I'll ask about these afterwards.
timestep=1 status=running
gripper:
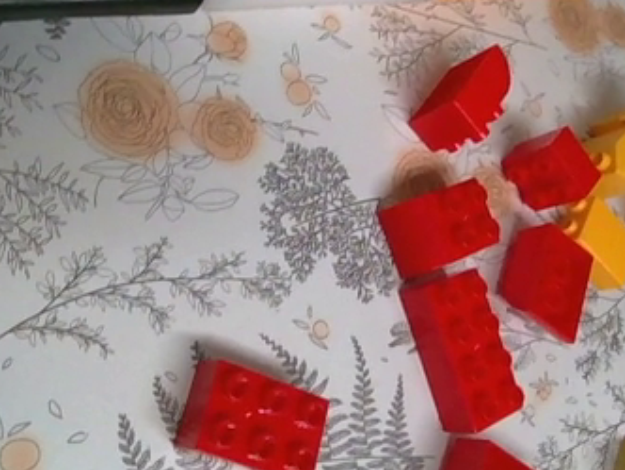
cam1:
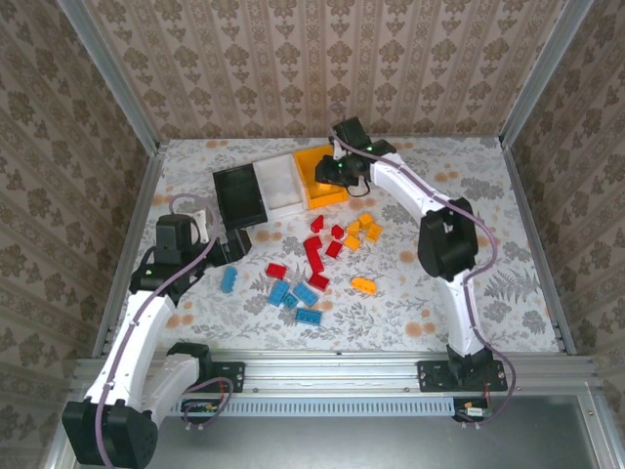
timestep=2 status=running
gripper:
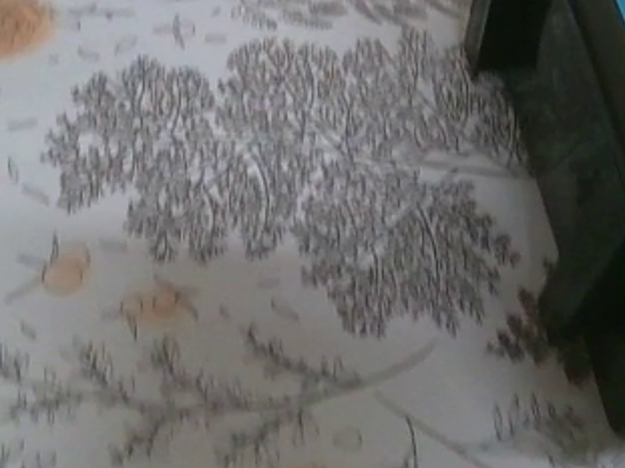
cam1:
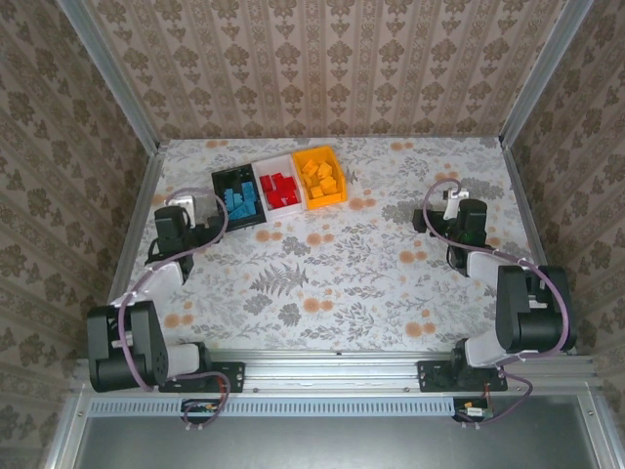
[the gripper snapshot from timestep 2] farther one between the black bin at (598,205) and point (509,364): point (509,364)
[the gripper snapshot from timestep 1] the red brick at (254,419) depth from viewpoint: 257 millimeters
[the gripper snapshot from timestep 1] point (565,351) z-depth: 380 millimeters
